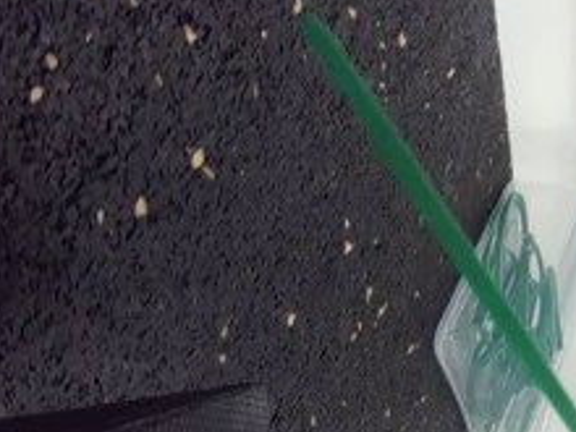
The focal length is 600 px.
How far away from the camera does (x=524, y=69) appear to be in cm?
40.4

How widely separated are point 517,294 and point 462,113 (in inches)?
4.25

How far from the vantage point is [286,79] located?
0.181 metres

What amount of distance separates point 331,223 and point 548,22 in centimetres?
32.9

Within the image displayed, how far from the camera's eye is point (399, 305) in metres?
0.282

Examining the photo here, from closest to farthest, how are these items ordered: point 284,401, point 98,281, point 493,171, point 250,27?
point 98,281 → point 250,27 → point 284,401 → point 493,171

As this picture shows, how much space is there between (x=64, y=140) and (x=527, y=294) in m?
0.269

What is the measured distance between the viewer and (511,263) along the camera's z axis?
33.2 cm

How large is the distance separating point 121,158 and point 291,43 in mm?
68

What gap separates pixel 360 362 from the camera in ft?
0.850

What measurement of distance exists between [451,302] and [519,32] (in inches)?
7.77

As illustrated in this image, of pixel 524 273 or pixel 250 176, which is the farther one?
pixel 524 273

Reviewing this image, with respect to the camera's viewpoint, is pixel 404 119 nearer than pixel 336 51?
No

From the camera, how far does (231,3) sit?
155 mm

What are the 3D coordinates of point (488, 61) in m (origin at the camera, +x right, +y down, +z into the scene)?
(0.106, -0.086, 0.305)

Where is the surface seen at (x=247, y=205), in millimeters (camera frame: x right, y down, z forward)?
(-12, -3, 179)

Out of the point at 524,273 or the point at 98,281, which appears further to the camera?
the point at 524,273

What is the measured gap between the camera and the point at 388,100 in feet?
0.762

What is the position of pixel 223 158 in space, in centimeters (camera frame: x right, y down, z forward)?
(-1.8, -1.6, 16.8)

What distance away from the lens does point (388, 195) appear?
249mm

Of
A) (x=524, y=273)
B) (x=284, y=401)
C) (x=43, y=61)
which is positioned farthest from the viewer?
(x=524, y=273)

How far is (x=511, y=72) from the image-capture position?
1.256 feet

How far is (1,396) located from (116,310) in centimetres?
3.8
